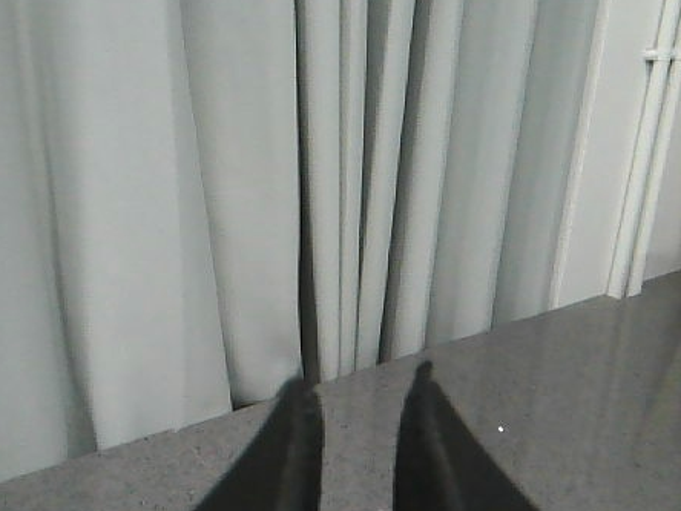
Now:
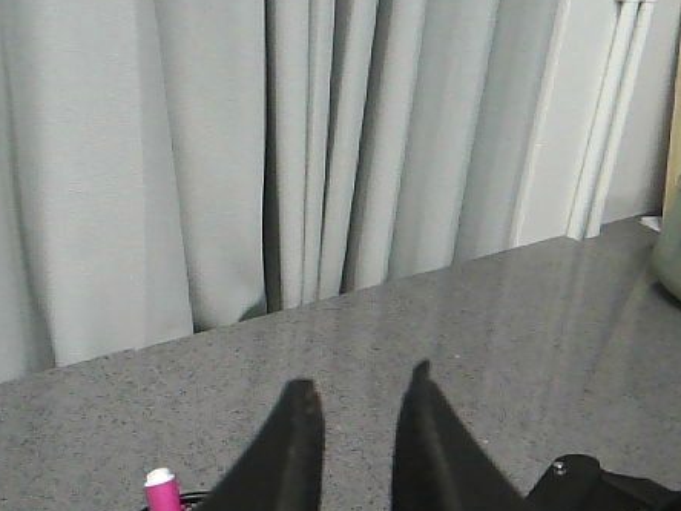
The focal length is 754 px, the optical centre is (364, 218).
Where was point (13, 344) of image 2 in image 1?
[55, 429]
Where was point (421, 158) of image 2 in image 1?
[454, 225]
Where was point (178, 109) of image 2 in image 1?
[214, 190]
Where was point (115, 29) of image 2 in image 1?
[153, 120]
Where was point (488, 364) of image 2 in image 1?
[531, 437]
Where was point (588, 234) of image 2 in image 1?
[629, 292]
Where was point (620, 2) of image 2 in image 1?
[650, 61]
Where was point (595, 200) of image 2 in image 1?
[635, 257]
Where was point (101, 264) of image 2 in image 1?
[141, 346]
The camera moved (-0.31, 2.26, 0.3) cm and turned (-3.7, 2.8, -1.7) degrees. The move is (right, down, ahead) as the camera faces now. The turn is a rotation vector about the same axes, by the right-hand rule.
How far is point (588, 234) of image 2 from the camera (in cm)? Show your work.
Same point in image 1: (629, 292)
Lens distortion: small
Corrected for the turn = (629, 292) rotated by (3.7, -2.8, 1.7) degrees = (586, 249)
Parallax in y = 249 - 234 = 15 px
Pixels from centre = 249 - 218 = 31 px
Depth = (focal length * move down - pixels from centre * move ahead) / parallax = (754 * 2.26 - 31 * 0.3) / 15 = (1704.04 - 9.3) / 15 = 1694.74 / 15 = 113.0 cm
